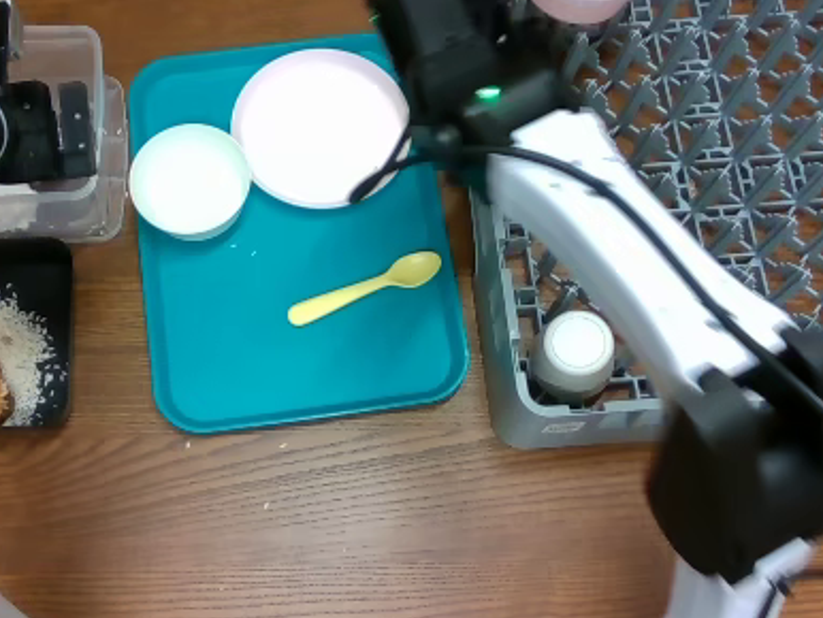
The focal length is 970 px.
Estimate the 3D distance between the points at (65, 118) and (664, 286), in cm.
42.5
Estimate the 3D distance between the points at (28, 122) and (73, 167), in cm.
4.3
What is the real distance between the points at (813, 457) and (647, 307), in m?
0.113
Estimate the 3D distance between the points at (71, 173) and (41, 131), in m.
0.037
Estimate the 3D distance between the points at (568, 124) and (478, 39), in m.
0.099
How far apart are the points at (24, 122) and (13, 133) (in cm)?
1.3
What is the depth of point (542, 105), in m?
0.560
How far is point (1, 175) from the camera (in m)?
0.681
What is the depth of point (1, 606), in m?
0.590
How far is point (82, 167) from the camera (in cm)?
69.4
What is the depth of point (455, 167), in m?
0.583
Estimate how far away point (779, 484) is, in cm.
48.7
